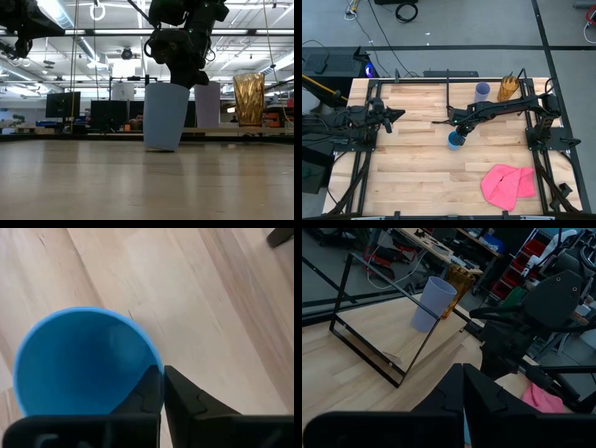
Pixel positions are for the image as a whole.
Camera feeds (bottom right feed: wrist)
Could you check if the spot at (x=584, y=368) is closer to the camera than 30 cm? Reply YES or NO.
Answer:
NO
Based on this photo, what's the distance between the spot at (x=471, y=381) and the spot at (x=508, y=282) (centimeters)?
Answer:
417.9 cm
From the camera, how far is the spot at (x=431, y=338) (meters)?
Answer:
0.525 m
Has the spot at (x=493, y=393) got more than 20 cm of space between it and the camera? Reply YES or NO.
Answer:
NO
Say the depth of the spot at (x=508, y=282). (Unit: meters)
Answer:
3.939 m
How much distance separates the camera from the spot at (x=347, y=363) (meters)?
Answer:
0.380 m
